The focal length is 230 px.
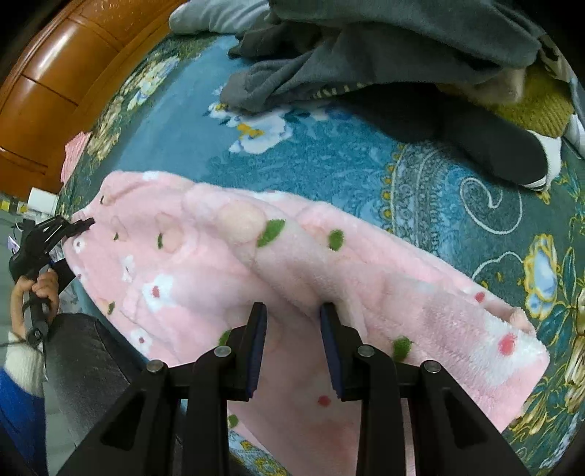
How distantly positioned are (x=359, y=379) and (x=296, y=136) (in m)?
0.228

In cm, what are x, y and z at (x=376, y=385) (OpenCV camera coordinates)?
(2.9, 4.4, 6.1)

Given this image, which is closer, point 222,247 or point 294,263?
point 294,263

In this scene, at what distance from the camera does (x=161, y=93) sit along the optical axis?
36.7 centimetres

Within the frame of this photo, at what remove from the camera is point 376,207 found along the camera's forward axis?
0.180 meters

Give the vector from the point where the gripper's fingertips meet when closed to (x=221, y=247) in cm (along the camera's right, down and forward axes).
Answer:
(-5.0, -4.0, 2.4)

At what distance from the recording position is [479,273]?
141 mm

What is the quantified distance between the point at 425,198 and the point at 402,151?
5.2 cm

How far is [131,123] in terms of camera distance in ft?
1.288

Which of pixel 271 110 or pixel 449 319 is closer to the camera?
pixel 449 319

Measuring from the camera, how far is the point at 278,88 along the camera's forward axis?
0.643 ft

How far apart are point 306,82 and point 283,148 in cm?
7.7

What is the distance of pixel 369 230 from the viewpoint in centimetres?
13.8

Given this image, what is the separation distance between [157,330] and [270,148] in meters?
0.217

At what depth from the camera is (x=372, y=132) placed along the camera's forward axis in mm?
191

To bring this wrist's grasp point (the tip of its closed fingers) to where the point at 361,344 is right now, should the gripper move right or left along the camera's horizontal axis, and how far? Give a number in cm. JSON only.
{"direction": "right", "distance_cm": 2.9}

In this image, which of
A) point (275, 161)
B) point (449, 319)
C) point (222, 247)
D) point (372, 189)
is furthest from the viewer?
point (275, 161)

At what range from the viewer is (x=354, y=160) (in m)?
0.194

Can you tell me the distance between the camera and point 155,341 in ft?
0.568

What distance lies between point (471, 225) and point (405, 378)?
15.6cm

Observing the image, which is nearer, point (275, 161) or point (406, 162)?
point (406, 162)

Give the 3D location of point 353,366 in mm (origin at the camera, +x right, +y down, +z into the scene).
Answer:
(24, 43, 76)

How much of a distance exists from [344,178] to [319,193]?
0.091ft

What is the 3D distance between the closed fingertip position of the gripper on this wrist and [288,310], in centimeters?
0.8

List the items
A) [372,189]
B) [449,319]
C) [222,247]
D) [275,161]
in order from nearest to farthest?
[449,319]
[222,247]
[372,189]
[275,161]

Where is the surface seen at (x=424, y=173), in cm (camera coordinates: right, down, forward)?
(12.1, -7.2, 16.9)

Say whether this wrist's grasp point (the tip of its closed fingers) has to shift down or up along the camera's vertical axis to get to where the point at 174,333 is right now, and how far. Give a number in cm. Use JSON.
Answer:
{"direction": "down", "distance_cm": 2.9}
